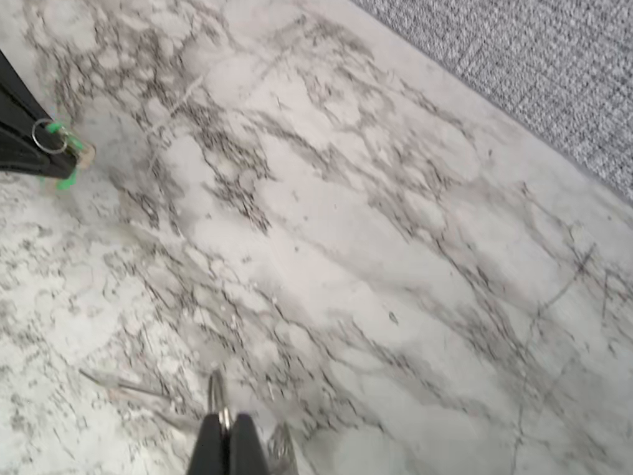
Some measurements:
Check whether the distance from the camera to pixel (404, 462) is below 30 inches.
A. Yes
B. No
A. Yes

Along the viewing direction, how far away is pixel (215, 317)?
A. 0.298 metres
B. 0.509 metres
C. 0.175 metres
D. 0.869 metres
A. 0.298 metres

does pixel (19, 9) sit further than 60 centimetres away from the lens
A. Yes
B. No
B. No

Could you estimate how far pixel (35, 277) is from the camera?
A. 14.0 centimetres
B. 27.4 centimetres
B. 27.4 centimetres

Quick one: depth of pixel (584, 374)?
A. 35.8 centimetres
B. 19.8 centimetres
A. 35.8 centimetres

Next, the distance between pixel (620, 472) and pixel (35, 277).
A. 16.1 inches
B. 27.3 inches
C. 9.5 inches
A. 16.1 inches

